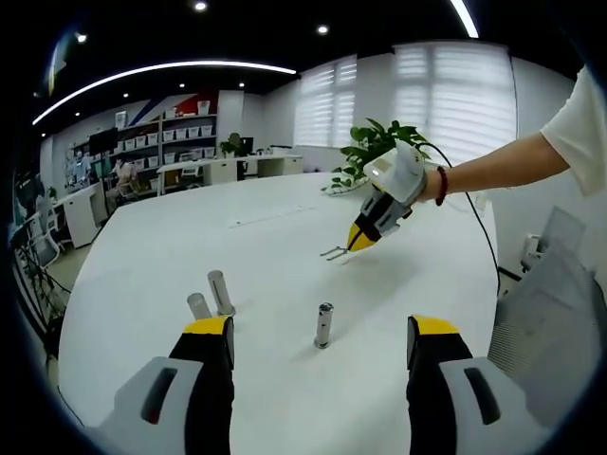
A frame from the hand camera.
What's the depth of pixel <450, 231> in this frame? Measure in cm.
54.1 cm

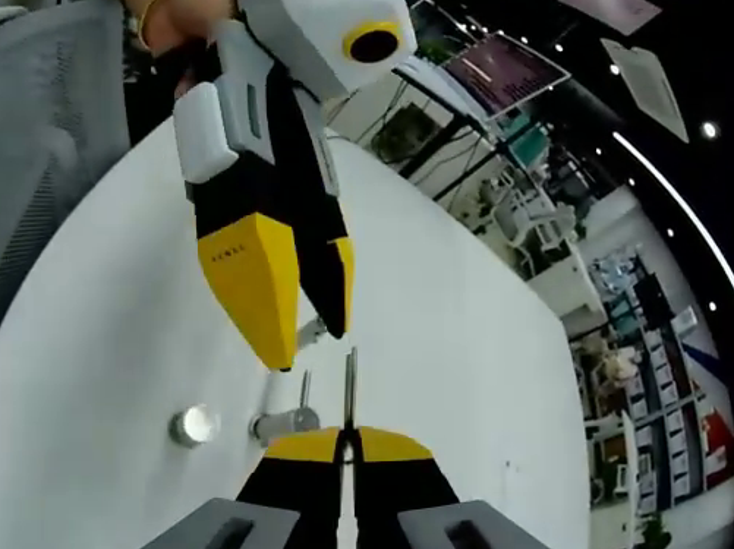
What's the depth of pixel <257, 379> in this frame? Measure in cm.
21.4 cm

